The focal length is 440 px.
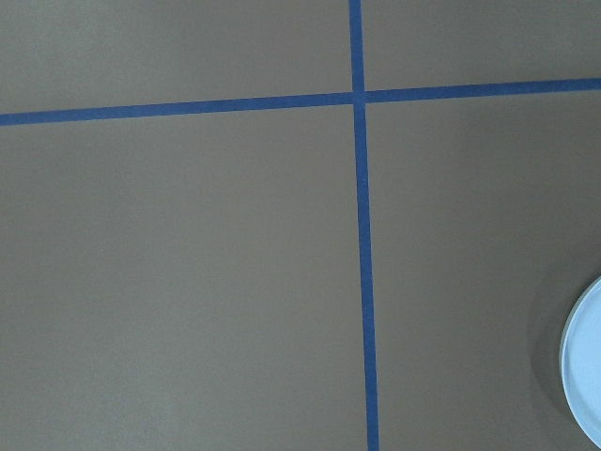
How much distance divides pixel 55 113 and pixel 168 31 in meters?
0.120

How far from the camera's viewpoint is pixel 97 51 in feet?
1.221

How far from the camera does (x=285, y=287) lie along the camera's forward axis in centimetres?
37.5

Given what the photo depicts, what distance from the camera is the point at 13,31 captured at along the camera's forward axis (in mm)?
375

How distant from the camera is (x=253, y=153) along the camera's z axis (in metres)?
0.371

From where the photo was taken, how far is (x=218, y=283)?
0.377 m

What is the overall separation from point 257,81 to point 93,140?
0.150 meters

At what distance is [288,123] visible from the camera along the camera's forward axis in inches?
14.49

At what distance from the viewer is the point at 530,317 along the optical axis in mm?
367

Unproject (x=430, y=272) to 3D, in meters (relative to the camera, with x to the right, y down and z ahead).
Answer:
(0.109, 0.037, 0.369)

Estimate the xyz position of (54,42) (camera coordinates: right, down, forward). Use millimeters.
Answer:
(-211, -159, 373)

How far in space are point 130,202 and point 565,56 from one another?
0.382 metres

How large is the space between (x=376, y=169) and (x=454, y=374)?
0.186 meters

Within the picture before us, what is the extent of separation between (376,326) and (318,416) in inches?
3.68

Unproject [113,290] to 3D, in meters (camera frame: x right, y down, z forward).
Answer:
(-0.164, 0.055, 0.382)

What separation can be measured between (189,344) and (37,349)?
138mm

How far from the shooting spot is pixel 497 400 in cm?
37.2

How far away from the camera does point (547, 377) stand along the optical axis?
368mm
